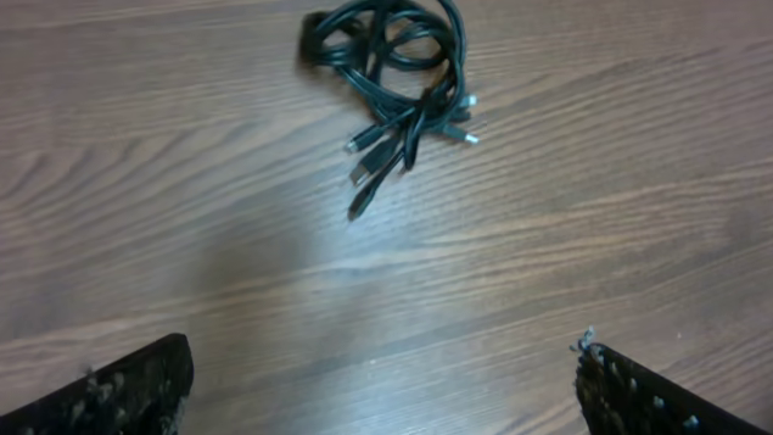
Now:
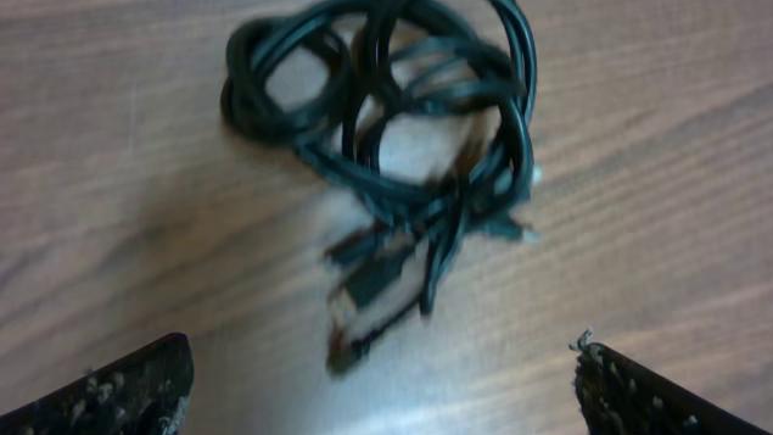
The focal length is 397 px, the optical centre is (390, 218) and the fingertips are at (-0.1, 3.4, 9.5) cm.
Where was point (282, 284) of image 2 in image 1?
[322, 161]
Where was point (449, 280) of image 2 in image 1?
[423, 167]
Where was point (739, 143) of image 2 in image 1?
[608, 97]
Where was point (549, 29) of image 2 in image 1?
[479, 26]
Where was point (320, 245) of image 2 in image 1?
[346, 139]
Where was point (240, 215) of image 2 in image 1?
[300, 118]
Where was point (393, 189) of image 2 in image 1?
[388, 96]
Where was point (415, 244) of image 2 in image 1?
[401, 133]
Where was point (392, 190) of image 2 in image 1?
[387, 98]
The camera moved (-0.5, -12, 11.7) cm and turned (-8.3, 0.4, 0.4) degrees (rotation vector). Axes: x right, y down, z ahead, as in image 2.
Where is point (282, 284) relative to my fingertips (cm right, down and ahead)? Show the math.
Same point in image 1: (322, 161)
Lens distortion: small
With the camera's turn undone = (322, 161) rotated by (8.3, -0.4, -0.4) degrees = (316, 101)
Parallax in y = 101 - 284 = -183 px
Pixels from centre = 101 - 218 = -117 px
Depth = (focal length · move down - pixels from centre · move ahead) / parallax = (397 · (-12) - (-117) · 11.7) / (-183) = (-4764 - (-1368.9)) / (-183) = -3395.1 / (-183) = 18.6 cm
Right of the camera = (x - centre x) · depth / focal length = (282 - 390) · 18.6 / 397 = -5.1 cm
Down from the camera = (y - centre y) · depth / focal length = (284 - 218) · 18.6 / 397 = 3.1 cm
Offset = (right, down, depth) - fingertips = (-5.1, 3.1, 18.6) - (-0.1, 3.4, 9.5) = (-5.0, -0.3, 9.1) cm
Between the fingers? no
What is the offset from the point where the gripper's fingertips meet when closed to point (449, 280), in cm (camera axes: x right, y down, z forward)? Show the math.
Same point in image 1: (423, 167)
Lens distortion: small
With the camera's turn undone = (423, 167) rotated by (8.3, -0.4, -0.4) degrees = (421, 107)
Parallax in y = 107 - 280 = -173 px
Pixels from centre = 107 - 218 = -111 px
Depth = (focal length · move down - pixels from centre · move ahead) / parallax = (397 · (-12) - (-111) · 11.7) / (-173) = (-4764 - (-1298.7)) / (-173) = -3465.3 / (-173) = 20.0 cm
Right of the camera = (x - centre x) · depth / focal length = (449 - 390) · 20.0 / 397 = 3.0 cm
Down from the camera = (y - centre y) · depth / focal length = (280 - 218) · 20.0 / 397 = 3.1 cm
Offset = (right, down, depth) - fingertips = (3.0, 3.1, 20.0) - (-0.1, 3.4, 9.5) = (3.1, -0.3, 10.5) cm
Between the fingers? no
